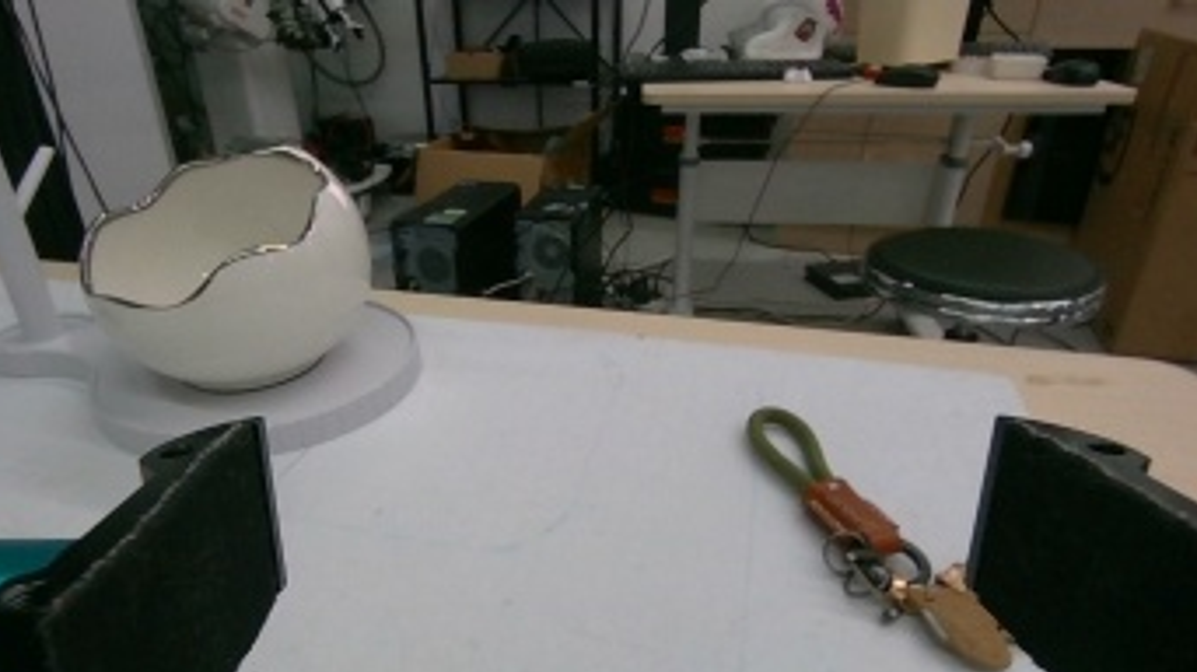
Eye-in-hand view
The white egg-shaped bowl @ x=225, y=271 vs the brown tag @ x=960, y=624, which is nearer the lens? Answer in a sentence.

In the comparison between the white egg-shaped bowl @ x=225, y=271 and the brown tag @ x=960, y=624, the closer to the camera is the brown tag.

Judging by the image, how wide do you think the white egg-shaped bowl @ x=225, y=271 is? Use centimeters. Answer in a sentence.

The estimated width of the white egg-shaped bowl @ x=225, y=271 is 12.4 cm.

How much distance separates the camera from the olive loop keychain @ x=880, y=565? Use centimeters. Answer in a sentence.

The olive loop keychain @ x=880, y=565 lies at roughly 26.4 cm from the camera.

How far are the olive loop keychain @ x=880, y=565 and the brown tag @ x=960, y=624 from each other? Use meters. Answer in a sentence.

The real-world distance between the olive loop keychain @ x=880, y=565 and the brown tag @ x=960, y=624 is approximately 0.031 m.

